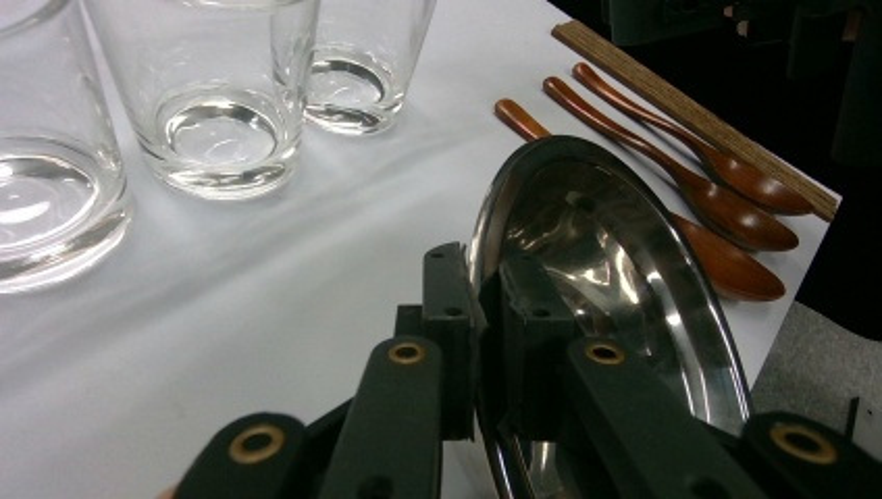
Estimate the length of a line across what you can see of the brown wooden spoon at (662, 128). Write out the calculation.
Actual size ≈ 18.3 cm
Edge pixels: (572, 74), (803, 214)
Size in pixels = √((803 - 572)² + (214 - 74)²) = 270 px
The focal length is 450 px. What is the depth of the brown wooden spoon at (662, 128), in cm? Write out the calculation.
Depth = focal length · actual size / size in pixels = 450 · 18.3 / 270 = 30.5 cm
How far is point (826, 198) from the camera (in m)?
0.330
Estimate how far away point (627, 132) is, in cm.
29.8
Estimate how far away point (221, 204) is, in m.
0.186
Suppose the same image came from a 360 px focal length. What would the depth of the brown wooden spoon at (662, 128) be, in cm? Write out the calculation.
Depth = focal length · actual size / size in pixels = 360 · 18.3 / 270 = 24.4 cm
